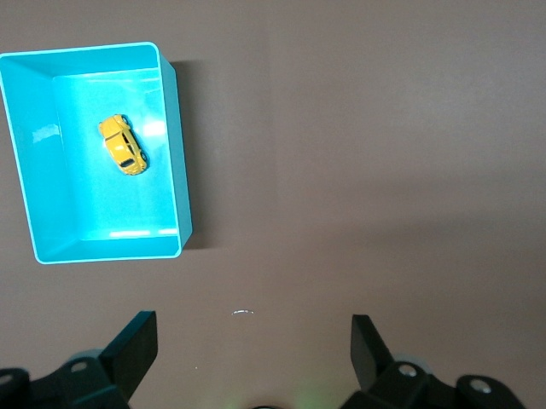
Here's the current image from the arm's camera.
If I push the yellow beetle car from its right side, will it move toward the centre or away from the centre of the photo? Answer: Away from the centre
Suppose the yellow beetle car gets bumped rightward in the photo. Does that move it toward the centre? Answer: Yes
